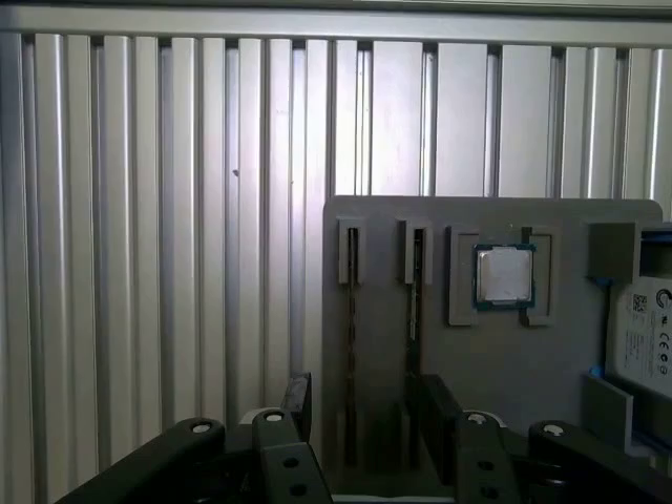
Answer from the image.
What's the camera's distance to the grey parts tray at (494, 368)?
25.0 cm
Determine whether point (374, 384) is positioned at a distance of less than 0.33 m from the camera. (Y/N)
Y
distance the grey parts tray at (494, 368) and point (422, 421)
12.9 cm
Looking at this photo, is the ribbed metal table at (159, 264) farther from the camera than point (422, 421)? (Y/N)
Y
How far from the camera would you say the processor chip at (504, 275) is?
23.6 cm
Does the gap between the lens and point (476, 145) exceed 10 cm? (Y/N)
Y
